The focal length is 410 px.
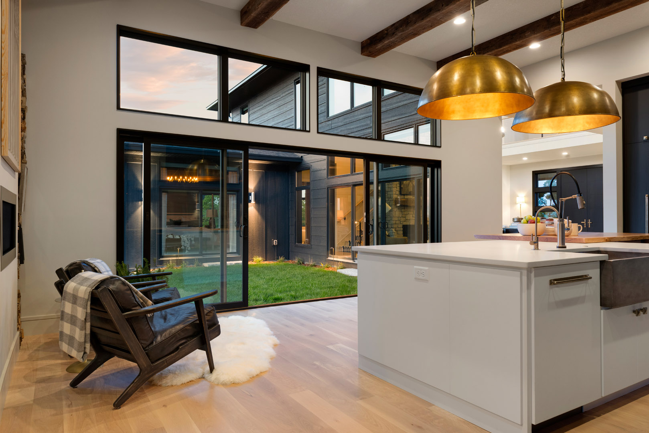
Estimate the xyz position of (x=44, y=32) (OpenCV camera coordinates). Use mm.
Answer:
(-2527, -1662, 3713)

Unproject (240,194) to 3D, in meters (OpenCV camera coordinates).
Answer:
(-0.95, -0.25, 4.65)

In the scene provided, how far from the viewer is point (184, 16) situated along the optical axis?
4.35m

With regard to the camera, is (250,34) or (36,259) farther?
(250,34)

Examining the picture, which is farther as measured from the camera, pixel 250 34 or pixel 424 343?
pixel 250 34

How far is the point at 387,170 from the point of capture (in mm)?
5836

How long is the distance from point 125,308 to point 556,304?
2.23 metres

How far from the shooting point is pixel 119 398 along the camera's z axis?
2.28 m

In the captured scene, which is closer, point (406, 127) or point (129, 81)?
point (129, 81)

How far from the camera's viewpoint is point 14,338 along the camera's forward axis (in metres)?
3.08

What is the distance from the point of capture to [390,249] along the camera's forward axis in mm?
2611

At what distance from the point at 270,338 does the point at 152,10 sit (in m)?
3.47

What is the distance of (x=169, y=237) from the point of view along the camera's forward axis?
4301 millimetres

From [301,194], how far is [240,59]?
19.2 feet

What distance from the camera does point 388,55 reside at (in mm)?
5832

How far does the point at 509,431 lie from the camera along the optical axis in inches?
75.9

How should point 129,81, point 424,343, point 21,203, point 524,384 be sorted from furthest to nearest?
point 129,81
point 21,203
point 424,343
point 524,384

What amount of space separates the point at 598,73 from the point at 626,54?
362 mm

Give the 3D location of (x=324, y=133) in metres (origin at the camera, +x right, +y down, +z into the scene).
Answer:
(0.00, -1.05, 5.19)

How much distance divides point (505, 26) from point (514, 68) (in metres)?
3.67

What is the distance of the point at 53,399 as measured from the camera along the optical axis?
238 cm

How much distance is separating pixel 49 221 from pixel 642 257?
445cm

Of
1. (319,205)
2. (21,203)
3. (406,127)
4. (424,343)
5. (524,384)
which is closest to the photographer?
(524,384)
